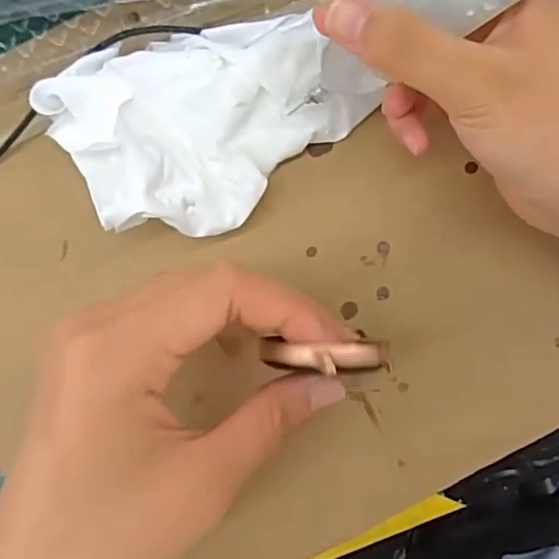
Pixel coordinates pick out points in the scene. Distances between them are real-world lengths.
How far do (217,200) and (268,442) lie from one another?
102 mm

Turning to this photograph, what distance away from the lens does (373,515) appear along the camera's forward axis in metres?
0.25

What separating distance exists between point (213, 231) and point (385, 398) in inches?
3.92

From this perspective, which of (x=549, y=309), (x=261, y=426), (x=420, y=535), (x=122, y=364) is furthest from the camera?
(x=420, y=535)

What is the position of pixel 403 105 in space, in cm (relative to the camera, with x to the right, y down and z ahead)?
(4.8, -6.7, 21.7)

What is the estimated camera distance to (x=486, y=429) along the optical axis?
0.24 meters

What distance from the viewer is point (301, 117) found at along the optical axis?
0.25m

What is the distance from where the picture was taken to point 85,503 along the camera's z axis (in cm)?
16.3

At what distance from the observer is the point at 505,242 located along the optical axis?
0.24m

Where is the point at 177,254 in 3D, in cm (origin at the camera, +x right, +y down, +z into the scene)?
(-4.2, -1.1, 25.8)

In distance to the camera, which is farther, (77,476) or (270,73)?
(270,73)

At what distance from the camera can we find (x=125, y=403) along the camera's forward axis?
6.37 inches

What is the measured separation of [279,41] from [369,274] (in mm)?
105

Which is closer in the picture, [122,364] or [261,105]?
[122,364]

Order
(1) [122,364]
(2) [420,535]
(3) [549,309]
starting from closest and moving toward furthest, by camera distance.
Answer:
1. (1) [122,364]
2. (3) [549,309]
3. (2) [420,535]

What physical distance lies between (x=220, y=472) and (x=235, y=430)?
1.2 centimetres

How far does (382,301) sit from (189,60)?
0.431 ft

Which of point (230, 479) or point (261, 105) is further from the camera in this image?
point (261, 105)

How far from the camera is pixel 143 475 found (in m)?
0.17

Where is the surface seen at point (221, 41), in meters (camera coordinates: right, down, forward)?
(-0.024, -0.100, 0.243)

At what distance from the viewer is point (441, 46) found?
170 mm

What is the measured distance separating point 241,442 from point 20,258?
0.15m

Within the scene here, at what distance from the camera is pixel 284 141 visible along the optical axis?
25.2cm
